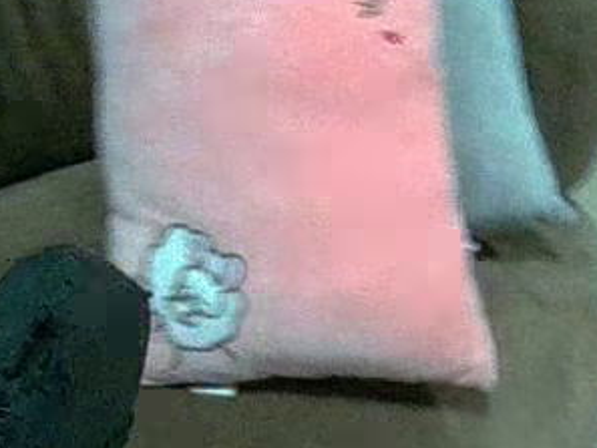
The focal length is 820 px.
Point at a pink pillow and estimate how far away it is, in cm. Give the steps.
Position in the image: (292, 129)
Edges: (97, 128), (442, 95)
Apparent size = sqrt((442 - 97)**2 + (128 - 95)**2) = 347 px
Actual size ~ 24.7 cm
Depth = focal length * actual size / apparent size = 820 * 24.7 / 347 = 58.4 cm
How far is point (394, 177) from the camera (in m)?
0.539
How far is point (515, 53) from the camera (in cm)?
66.9
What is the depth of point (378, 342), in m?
0.535
